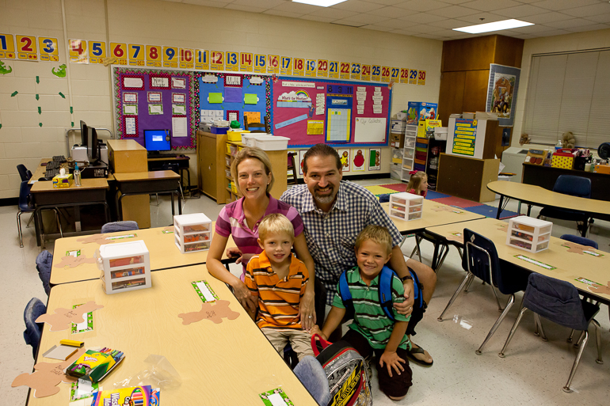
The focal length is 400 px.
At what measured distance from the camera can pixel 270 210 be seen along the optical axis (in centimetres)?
222

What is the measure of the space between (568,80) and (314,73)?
512cm

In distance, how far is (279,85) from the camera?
25.2ft

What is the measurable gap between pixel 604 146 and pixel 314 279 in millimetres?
6077

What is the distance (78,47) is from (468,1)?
5.92 m

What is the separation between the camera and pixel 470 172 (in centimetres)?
724

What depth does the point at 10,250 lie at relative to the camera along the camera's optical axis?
14.1ft

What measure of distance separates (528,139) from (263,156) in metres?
8.44

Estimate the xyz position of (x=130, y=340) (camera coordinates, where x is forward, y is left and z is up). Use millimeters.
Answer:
(1525, 668, -527)

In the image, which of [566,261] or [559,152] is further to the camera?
[559,152]

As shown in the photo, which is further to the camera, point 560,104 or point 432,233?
point 560,104

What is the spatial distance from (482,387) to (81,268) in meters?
2.40

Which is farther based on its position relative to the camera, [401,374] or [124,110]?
[124,110]

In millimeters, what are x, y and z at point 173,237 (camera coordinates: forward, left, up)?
(2771, 911, -242)

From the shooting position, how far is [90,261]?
228 cm

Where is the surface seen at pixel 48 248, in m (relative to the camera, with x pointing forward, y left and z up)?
(4.38, 2.81, -0.50)

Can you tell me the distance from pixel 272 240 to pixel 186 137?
5.60 m

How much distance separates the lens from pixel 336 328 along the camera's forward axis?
7.32 feet

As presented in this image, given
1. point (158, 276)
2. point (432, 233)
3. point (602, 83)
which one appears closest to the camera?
point (158, 276)

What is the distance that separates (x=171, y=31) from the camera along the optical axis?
656cm

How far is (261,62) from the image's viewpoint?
24.2ft

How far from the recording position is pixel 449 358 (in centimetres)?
264

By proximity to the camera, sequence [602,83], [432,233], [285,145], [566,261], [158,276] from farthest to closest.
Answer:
[602,83] > [285,145] > [432,233] > [566,261] > [158,276]
